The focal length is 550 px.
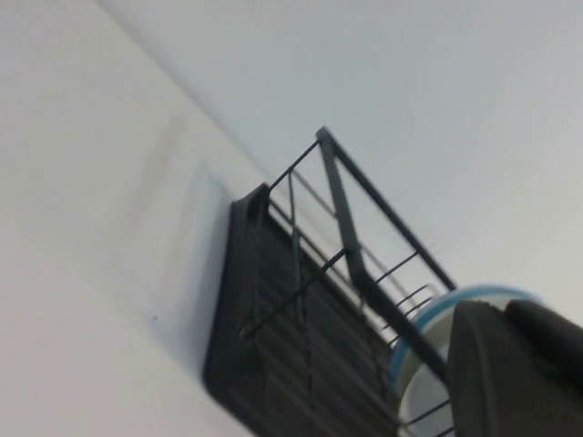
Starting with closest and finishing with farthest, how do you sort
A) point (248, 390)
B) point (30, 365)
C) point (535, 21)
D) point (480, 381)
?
point (480, 381)
point (30, 365)
point (248, 390)
point (535, 21)

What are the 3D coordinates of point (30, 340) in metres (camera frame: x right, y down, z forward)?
(-0.132, 0.059, 0.288)

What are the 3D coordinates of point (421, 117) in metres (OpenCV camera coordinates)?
(0.181, -0.145, 0.740)

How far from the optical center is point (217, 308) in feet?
1.509

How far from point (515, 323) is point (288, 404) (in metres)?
0.310

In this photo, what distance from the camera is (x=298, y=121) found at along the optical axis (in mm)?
742

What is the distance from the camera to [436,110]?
736 millimetres

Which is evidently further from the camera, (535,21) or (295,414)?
(535,21)

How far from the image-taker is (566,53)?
2.310 feet

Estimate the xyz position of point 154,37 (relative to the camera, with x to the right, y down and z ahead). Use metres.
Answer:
(-0.162, -0.233, 0.688)

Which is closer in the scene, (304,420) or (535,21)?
(304,420)

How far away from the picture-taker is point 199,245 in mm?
512

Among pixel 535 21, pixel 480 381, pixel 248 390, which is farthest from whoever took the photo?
pixel 535 21

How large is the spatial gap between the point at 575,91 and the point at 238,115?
44.2cm

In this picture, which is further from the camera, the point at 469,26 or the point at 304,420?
the point at 469,26

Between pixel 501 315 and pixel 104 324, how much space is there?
0.927 ft

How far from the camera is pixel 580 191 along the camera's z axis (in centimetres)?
79.1

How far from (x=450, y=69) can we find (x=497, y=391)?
69.8 centimetres

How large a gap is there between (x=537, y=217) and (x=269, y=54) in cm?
44.9

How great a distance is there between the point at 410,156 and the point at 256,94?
227 millimetres

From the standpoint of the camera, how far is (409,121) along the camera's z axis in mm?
743

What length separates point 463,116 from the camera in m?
0.739

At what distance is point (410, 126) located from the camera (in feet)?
2.446
